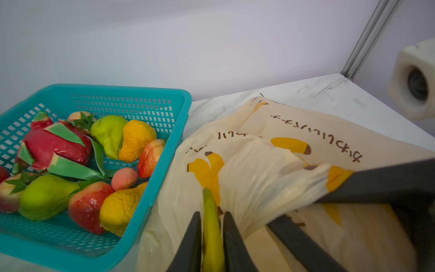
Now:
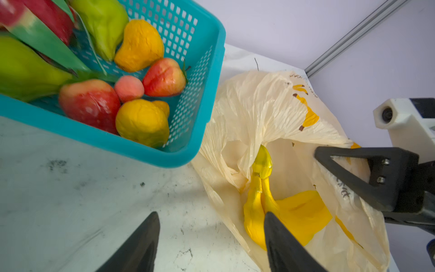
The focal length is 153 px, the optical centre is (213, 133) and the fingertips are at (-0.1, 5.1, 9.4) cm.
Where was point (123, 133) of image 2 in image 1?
[103, 227]
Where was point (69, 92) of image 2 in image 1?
[70, 202]
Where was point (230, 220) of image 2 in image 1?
out of view
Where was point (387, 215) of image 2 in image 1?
out of view
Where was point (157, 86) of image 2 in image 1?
[144, 168]
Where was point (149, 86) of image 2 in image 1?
[140, 170]
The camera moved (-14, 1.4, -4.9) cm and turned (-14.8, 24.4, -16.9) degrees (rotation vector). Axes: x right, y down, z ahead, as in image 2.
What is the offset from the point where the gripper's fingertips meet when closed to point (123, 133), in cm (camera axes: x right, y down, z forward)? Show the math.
Match in image 1: (103, 227)
Lens distortion: small
Corrected for the turn = (103, 227) rotated by (14.8, -24.4, 16.9) degrees = (-57, 156)
Disparity in x = -57 - 123 = -180 px
Pixels from centre = -57 - 213 = -270 px
Depth = (focal length · move right - pixels from centre · move ahead) / disparity = (153 · (-14) - (-270) · (-4.9)) / (-180) = (-2142 - 1323) / (-180) = -3465 / (-180) = 19.2 cm
Right of the camera = (x - centre x) · depth / focal length = (123 - 213) · 19.2 / 153 = -11.3 cm
Down from the camera = (y - centre y) · depth / focal length = (133 - 133) · 19.2 / 153 = 0.0 cm
Offset = (right, down, depth) - fingertips = (-11.3, 0.0, 19.2) - (-0.1, 5.1, 9.4) = (-11.2, -5.1, 9.8) cm
Between the fingers? no
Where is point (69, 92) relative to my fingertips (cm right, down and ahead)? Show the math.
Match in image 1: (70, 202)
Lens distortion: small
Corrected for the turn = (70, 202) rotated by (14.8, -24.4, 16.9) degrees = (-156, 106)
Disparity in x = -156 - 69 = -225 px
Pixels from centre = -156 - 213 = -369 px
Depth = (focal length · move right - pixels from centre · move ahead) / disparity = (153 · (-14) - (-369) · (-4.9)) / (-225) = (-2142 - 1808.1) / (-225) = -3950.1 / (-225) = 17.6 cm
Right of the camera ≈ -16.7 cm
Down from the camera ≈ -4.4 cm
Offset = (right, down, depth) - fingertips = (-16.7, -4.4, 17.6) - (-0.1, 5.1, 9.4) = (-16.6, -9.5, 8.2) cm
Between the fingers? no
